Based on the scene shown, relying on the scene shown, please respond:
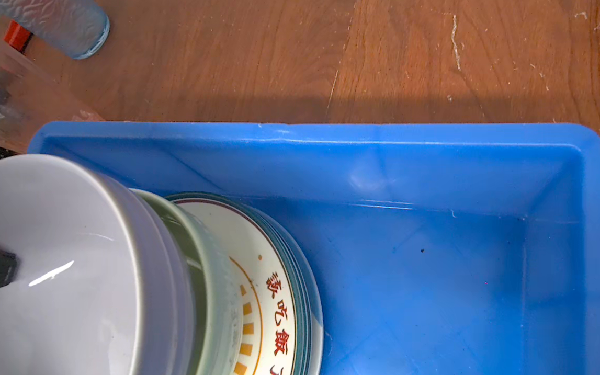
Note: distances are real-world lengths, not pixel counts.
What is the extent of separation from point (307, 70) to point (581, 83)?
228mm

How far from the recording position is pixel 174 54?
0.42 m

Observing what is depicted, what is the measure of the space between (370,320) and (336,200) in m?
0.09

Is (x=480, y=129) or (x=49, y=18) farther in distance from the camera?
(x=49, y=18)

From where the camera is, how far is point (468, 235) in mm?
236

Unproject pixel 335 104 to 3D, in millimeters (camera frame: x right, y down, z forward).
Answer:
(34, -68, 323)

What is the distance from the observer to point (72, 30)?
0.45 meters

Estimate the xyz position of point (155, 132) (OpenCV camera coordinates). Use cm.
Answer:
(-9.1, -3.2, 24.7)

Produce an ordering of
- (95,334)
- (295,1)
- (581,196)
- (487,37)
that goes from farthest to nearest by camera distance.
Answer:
(295,1), (487,37), (95,334), (581,196)

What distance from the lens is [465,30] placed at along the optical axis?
299mm

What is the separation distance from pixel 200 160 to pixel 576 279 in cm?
23.3

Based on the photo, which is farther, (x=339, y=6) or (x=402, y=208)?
(x=339, y=6)

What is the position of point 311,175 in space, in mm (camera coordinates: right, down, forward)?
(9, -7, 242)

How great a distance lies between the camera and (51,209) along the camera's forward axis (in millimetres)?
208

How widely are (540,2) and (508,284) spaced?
222 mm

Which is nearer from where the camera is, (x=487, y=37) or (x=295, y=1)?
(x=487, y=37)

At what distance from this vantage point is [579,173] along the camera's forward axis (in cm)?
14.5

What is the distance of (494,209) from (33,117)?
392mm

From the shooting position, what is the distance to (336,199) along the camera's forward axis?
0.28m

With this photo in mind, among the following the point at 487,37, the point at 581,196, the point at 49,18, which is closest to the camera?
the point at 581,196

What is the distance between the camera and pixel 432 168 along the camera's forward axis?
0.644ft

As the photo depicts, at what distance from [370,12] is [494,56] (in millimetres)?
122

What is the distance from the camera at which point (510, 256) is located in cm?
22.0
